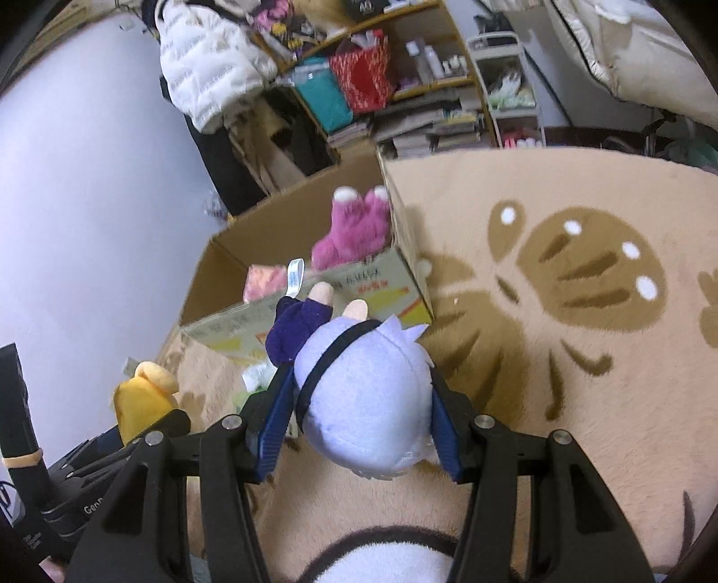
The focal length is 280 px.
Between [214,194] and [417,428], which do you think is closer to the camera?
[417,428]

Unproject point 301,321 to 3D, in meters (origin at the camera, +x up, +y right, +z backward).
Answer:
(-0.012, -0.028, -0.133)

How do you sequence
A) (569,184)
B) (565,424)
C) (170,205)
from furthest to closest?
(170,205), (569,184), (565,424)

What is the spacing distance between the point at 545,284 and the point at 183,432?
1.036ft

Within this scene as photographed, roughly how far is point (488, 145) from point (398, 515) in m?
1.179

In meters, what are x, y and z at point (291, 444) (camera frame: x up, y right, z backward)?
(-0.148, -0.067, -0.245)

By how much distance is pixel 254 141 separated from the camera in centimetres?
103.0

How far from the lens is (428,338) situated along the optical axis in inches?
9.73

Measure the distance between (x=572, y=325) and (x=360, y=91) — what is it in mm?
1002

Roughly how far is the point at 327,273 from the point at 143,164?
1.371 metres

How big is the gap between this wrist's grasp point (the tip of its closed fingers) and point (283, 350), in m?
0.039

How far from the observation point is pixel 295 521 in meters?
0.191

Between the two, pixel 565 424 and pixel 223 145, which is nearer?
pixel 565 424

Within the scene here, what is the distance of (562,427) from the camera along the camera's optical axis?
144 mm

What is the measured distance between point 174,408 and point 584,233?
1.301 feet

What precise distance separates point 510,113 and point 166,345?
1238 millimetres

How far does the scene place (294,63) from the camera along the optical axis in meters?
0.790

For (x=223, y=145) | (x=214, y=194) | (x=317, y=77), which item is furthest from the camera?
(x=214, y=194)

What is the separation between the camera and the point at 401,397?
0.094 m

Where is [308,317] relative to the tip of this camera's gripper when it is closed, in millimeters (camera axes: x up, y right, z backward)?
(27, -25, -3)

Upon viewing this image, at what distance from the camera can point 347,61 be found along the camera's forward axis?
69.7 centimetres

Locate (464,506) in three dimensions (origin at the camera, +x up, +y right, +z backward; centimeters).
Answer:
(-15.2, 7.8, -14.8)

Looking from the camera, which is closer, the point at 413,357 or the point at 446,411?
the point at 446,411

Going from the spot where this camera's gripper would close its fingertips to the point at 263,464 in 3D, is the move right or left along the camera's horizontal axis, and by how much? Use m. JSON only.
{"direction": "left", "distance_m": 0.029}

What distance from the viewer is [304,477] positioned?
21.7 cm

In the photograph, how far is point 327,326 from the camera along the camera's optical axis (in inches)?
4.62

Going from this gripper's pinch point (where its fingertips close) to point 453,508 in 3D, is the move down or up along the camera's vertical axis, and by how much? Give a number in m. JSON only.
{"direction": "down", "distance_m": 0.119}
